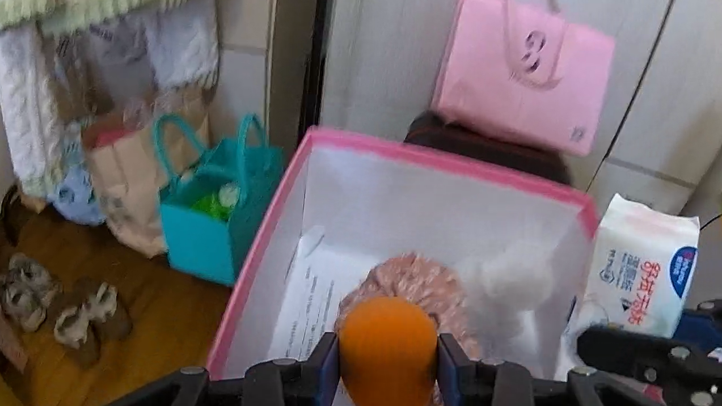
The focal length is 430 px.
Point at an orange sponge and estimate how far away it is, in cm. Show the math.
Position in the image: (387, 338)
Endpoints: (341, 369), (435, 369)
Size in the image = 435 - 341 = 94 px
Real size ≈ 3.1 cm
Distance from the camera = focal length * real size / size in the image = 430 * 3.1 / 94 = 14.2 cm
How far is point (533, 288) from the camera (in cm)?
29.1
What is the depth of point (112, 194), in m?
0.786
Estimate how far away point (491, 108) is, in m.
0.729
